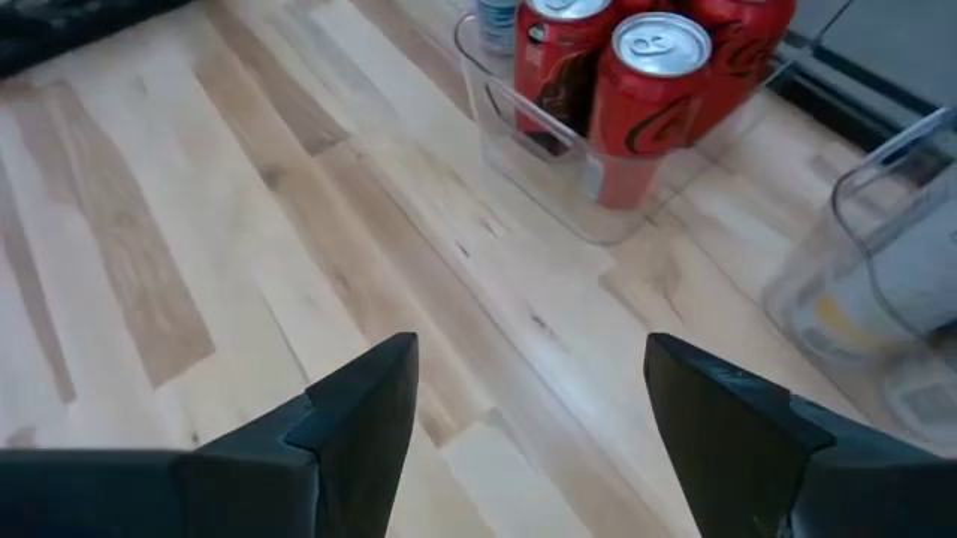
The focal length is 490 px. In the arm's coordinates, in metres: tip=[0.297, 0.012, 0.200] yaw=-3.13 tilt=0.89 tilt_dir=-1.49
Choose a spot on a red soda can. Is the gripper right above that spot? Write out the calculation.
Red soda can: pixel (652, 67)
Spot straight below the gripper: (535, 478)
Gap right in the image ~ 0.072 m
Gap up in the image ~ 0.190 m
Image right, in the arm's axes = (cos(yaw), sin(yaw)) = (cos(-3.13), sin(-3.13)) = (-1.000, -0.012)
Image up, in the arm's axes = (-sin(yaw), cos(yaw)) = (0.012, -1.000)
Move = gap right * image right + gap up * image up = 0.072 * (-1.000, -0.012) + 0.190 * (0.012, -1.000) = (-0.070, -0.191) m
Goal = tip + move = (0.297, 0.012) + (-0.070, -0.191) = (0.227, -0.179) m
Length of the move = sqrt((-0.070)**2 + (-0.191)**2) = 0.203 m
Lined up (within 0.02 m)? 0.203 >= 0.02, so no
